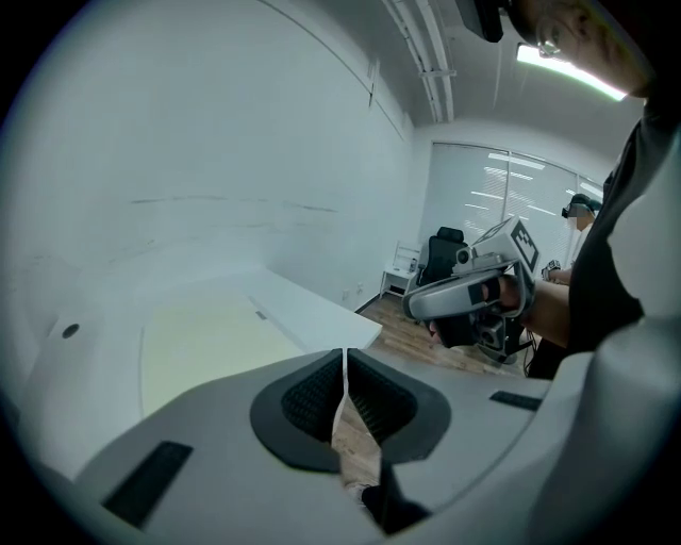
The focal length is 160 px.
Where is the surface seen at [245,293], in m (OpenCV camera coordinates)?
(-0.329, 0.076, 0.490)

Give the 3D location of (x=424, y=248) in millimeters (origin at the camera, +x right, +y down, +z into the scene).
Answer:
(1188, -326, 2206)

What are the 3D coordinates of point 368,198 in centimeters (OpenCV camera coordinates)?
(22.4, -63.2, 132.6)

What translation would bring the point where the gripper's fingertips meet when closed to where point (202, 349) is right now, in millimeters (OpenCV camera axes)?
(-239, 77, 89)

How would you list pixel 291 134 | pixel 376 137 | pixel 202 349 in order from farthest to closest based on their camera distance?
pixel 376 137 > pixel 291 134 > pixel 202 349

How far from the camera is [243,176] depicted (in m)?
0.524

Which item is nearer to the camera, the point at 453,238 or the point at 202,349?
the point at 202,349

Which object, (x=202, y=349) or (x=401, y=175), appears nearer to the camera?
(x=202, y=349)

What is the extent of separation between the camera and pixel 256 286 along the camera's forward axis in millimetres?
543

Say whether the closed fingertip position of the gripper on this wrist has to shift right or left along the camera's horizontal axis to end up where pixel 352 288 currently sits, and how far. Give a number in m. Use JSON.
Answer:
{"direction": "right", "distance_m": 0.085}

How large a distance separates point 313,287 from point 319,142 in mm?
894

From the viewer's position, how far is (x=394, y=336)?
58.65 inches

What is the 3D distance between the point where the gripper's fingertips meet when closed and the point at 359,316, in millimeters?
360

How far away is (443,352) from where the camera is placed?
51.61 inches

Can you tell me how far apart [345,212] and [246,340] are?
3.436 feet

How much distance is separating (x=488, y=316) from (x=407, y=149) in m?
2.440

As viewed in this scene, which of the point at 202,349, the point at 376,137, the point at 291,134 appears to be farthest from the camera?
the point at 376,137

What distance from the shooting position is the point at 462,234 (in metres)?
1.782

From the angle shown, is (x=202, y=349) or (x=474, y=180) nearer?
(x=202, y=349)

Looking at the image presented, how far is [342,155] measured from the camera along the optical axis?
3.028 feet

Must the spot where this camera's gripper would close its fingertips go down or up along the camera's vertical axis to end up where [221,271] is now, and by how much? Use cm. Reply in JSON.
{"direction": "up", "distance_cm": 4.8}

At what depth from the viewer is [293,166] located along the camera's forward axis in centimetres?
68.7

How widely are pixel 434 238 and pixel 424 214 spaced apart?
414 mm

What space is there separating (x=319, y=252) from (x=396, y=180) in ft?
4.630

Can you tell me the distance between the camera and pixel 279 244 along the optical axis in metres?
0.762

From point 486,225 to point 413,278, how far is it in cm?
125.2

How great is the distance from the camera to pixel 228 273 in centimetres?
58.8
